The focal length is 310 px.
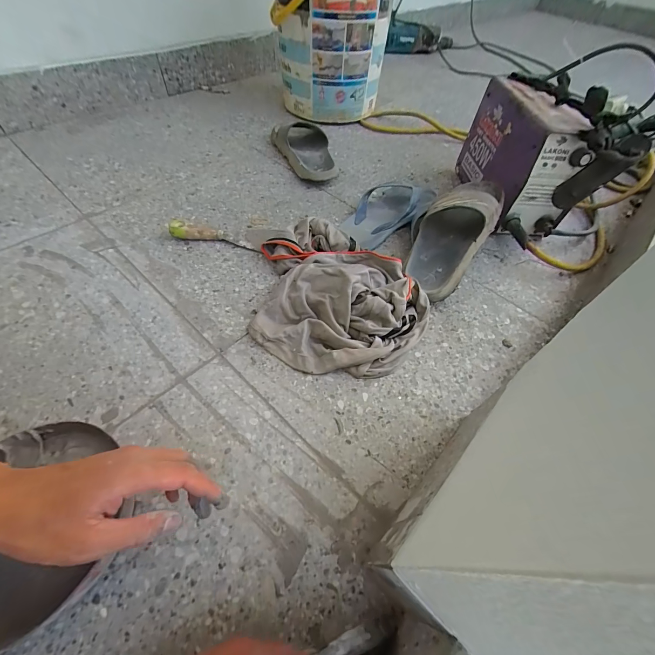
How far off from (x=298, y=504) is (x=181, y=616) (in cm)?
13.0

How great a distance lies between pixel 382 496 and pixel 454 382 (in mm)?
180

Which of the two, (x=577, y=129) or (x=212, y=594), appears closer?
(x=212, y=594)

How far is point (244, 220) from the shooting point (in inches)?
23.81

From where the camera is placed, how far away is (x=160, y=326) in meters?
0.448

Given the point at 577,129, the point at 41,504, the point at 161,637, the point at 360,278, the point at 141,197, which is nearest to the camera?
the point at 41,504

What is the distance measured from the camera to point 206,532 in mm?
310

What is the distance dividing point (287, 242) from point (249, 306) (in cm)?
12.2

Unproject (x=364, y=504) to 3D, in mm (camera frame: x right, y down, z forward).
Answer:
(40, 189, 335)

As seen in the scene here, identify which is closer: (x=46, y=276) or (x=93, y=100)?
(x=46, y=276)

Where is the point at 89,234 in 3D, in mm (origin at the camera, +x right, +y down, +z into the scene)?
(-415, -161, 548)

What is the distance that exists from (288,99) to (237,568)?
1.047 metres

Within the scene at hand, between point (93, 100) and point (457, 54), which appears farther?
point (457, 54)

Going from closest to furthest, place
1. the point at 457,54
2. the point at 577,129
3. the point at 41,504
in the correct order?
the point at 41,504 < the point at 577,129 < the point at 457,54

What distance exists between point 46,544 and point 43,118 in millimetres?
987

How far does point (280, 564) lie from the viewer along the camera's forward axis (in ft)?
0.985

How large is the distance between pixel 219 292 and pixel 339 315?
0.198 m

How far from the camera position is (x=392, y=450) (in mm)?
370

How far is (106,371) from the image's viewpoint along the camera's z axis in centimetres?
40.4

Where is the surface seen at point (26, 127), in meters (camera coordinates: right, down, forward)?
(-0.714, -0.476, 0.746)

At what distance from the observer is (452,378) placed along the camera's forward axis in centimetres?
43.4

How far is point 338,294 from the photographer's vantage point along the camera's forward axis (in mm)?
447

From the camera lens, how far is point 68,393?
1.253 feet
